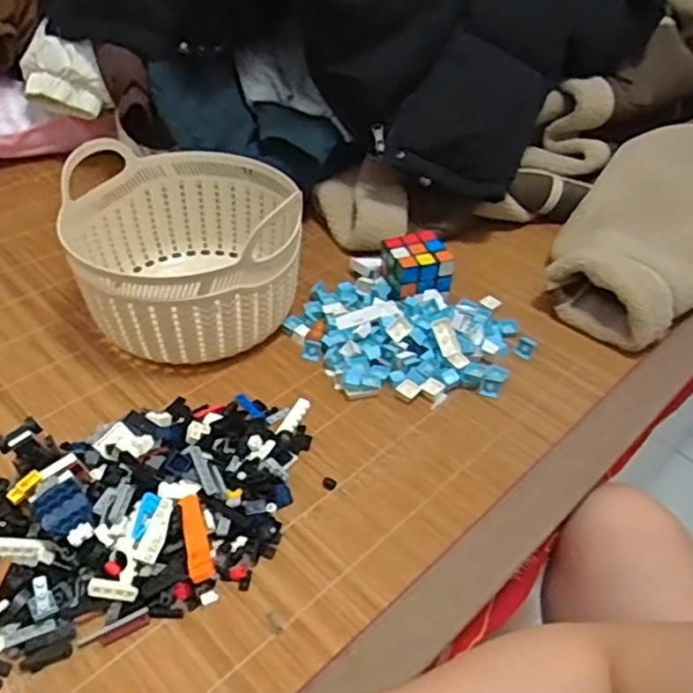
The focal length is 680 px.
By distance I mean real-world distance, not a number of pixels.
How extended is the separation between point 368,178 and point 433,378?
0.327 metres

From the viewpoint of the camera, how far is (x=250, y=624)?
47.4 centimetres

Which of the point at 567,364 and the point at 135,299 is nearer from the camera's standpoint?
the point at 135,299

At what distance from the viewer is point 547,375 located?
2.197ft

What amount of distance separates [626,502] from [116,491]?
16.43 inches

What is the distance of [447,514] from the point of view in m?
0.544

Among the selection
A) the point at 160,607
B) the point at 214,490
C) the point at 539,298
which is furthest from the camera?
the point at 539,298

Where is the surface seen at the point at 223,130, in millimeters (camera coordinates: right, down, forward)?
(-144, -252, 790)

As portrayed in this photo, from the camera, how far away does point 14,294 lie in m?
0.740

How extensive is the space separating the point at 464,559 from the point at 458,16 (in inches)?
22.77

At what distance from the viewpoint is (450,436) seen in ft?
1.984

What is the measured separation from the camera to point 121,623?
0.468 meters

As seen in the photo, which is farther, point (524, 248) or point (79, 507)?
point (524, 248)

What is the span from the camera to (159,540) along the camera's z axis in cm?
49.4

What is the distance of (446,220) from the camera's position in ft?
2.805

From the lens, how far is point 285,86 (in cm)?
79.0

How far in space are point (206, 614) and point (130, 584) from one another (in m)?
0.058

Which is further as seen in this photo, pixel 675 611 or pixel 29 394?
pixel 29 394

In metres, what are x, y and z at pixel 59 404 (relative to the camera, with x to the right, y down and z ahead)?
(-0.262, 0.053, 0.617)

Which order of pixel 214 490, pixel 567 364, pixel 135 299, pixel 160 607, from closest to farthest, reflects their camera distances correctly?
pixel 160 607
pixel 214 490
pixel 135 299
pixel 567 364

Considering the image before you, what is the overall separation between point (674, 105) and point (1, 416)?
3.184 ft

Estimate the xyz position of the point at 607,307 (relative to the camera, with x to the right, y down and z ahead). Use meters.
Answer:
(0.274, -0.041, 0.709)

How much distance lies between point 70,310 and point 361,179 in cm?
38.6
